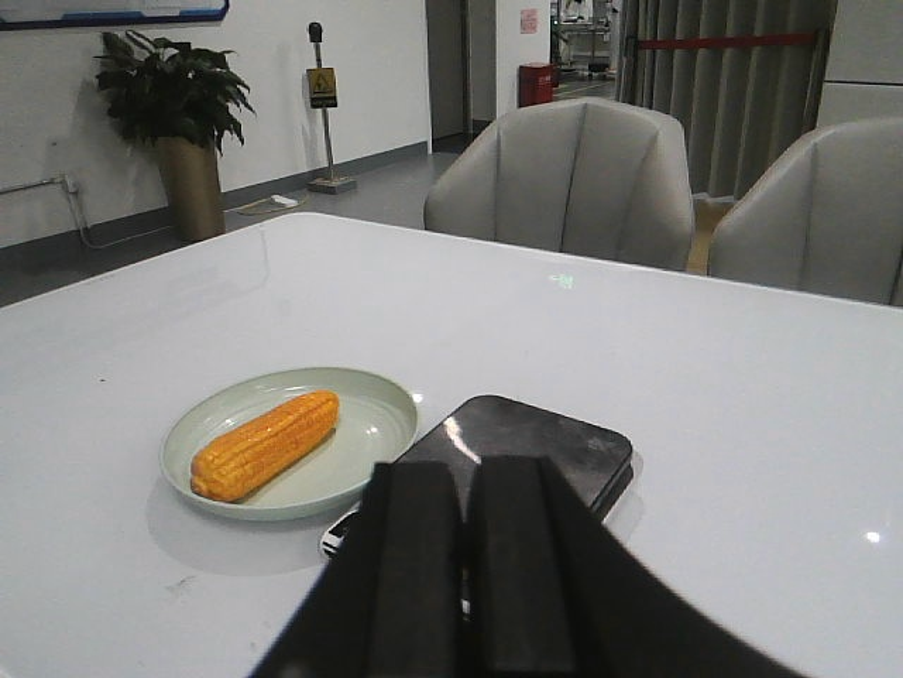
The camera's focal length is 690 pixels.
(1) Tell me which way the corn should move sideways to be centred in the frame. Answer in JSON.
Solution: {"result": "right"}
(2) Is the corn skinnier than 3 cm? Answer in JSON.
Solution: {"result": false}
